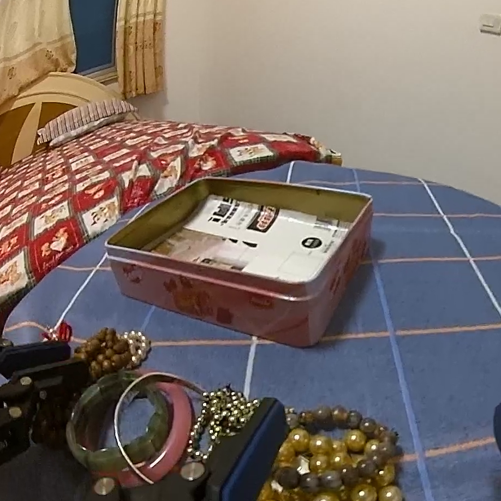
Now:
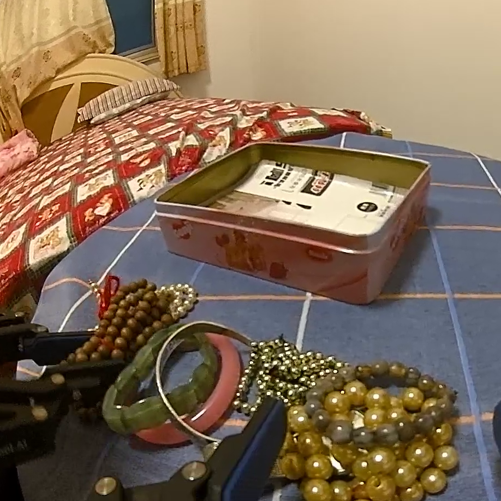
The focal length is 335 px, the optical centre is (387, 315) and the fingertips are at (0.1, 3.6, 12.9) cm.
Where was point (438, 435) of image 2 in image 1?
[381, 476]
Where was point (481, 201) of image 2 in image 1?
[426, 230]
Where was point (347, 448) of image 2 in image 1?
[294, 493]
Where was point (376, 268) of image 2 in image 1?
[317, 313]
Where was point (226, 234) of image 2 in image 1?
[173, 280]
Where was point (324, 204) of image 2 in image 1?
[269, 241]
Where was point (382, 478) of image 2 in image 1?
out of view
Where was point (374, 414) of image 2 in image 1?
[318, 460]
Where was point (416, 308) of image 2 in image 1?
[358, 348]
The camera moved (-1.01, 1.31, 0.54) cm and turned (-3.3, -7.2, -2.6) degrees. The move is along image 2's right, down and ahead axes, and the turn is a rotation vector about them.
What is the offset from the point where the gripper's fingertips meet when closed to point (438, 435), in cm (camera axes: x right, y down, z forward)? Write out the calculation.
In image 1: (381, 476)
Lens distortion: too large to triangulate
Depth by eye ≈ 13.2 cm
Right of the camera ≈ 2.1 cm
Down from the camera ≈ 5.0 cm
From the fingertips = (right, down, depth) − fingertips = (2.1, 5.0, 13.2) − (0.1, 3.6, 12.9) = (2.0, 1.4, 0.3) cm
Between the fingers? maybe
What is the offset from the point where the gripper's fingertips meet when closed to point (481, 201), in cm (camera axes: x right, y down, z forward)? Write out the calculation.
In image 1: (426, 230)
Lens distortion: too large to triangulate
Depth by eye ≈ 32.5 cm
Right of the camera ≈ 9.8 cm
Down from the camera ≈ -12.0 cm
From the fingertips = (right, down, depth) − fingertips = (9.8, -12.0, 32.5) − (0.1, 3.6, 12.9) = (9.7, -15.6, 19.6) cm
Between the fingers? no
